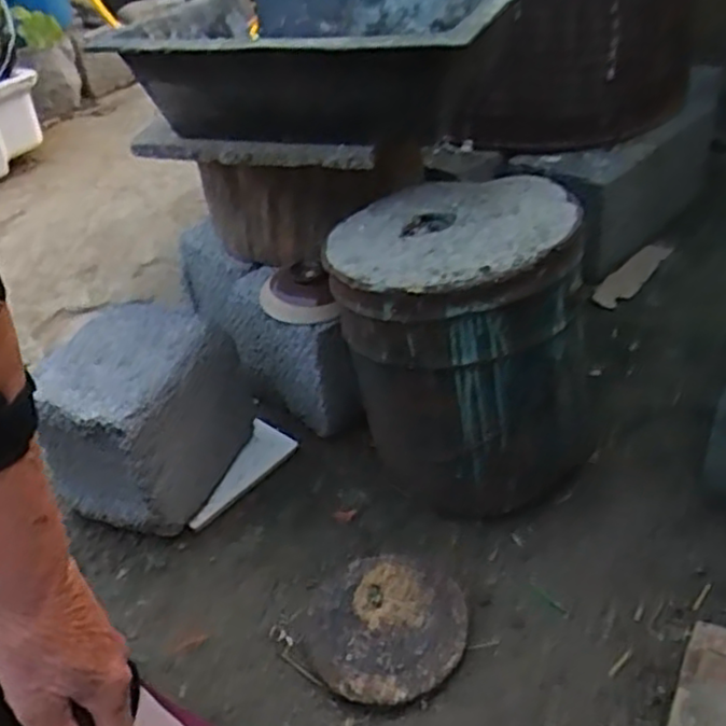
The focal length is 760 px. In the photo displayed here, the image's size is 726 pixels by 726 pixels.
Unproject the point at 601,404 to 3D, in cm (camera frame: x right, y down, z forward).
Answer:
(34.2, 5.9, 109.1)

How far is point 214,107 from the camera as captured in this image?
2.784 ft

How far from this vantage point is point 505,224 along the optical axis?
2.669 feet

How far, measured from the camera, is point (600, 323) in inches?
48.31

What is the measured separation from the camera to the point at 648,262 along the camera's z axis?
138.6 cm

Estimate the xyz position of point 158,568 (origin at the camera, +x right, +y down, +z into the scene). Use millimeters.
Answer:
(-244, 246, 911)

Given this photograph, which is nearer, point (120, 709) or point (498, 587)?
point (120, 709)

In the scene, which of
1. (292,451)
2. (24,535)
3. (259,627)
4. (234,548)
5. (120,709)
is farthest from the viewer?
(292,451)

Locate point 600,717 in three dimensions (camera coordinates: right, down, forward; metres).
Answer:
(0.228, 0.341, 0.732)

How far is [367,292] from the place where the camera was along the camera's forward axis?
0.77 m

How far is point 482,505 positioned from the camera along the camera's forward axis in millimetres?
893

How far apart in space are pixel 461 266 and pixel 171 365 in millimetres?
358

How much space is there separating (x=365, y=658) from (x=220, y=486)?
0.31 metres

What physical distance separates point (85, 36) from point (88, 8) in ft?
0.24

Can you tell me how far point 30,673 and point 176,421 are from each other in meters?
0.48

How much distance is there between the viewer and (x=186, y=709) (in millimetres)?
757

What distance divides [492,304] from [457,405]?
123 mm

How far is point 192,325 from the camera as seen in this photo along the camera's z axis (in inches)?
37.31

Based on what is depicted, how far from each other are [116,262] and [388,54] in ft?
2.98

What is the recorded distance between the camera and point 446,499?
907 millimetres

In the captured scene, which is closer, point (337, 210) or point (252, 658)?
point (252, 658)

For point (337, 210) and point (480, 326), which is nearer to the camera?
point (480, 326)

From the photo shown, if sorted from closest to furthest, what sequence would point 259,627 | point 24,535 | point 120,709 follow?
1. point 24,535
2. point 120,709
3. point 259,627
